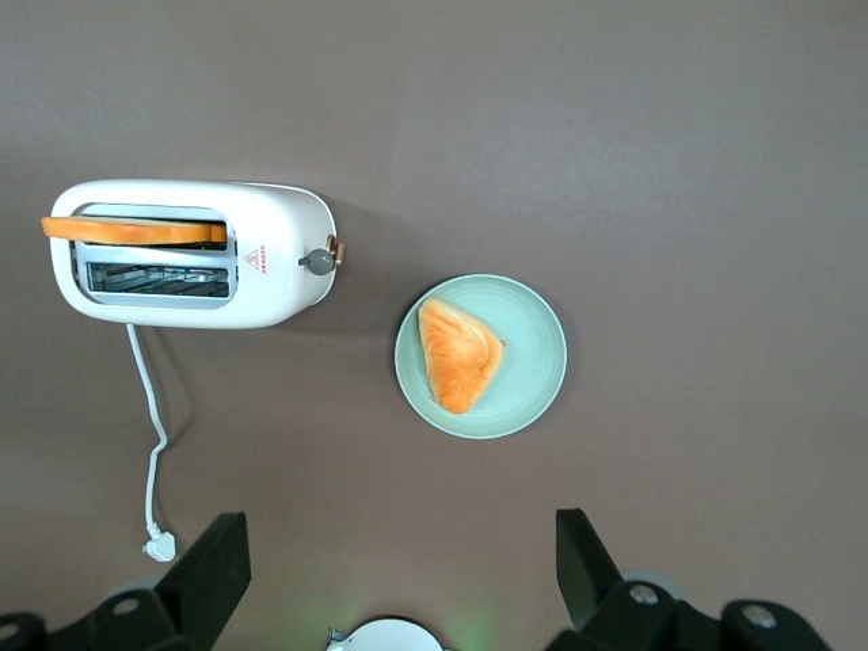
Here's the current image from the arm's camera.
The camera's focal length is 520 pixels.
Input: Using screen coordinates where y increases downward, is the dy needed to move a cursor from the cream-white toaster to the golden pastry positive or negative?
1: negative
2: positive
Output: 2
Input: If a vertical line is drawn on the image halfway between the cream-white toaster and the golden pastry, is the cream-white toaster to its right or left?
1: left
2: right
Output: 1
Input: Which direction, left or right in the image, do you nudge the golden pastry to move it farther from the toaster button @ <319, 262>?
1: right
2: left
Output: 1
Input: Shooting from very close at one fixed distance, which of the golden pastry or the pale green plate @ <543, 353> would need fewer photos stitched together to cover all of it?
1: the pale green plate
2: the golden pastry
Output: 2
Input: If only a small saucer is free to put one down on, which would fit on it more easily, the pale green plate @ <543, 353> or the golden pastry?
1: the golden pastry
2: the pale green plate
Output: 1
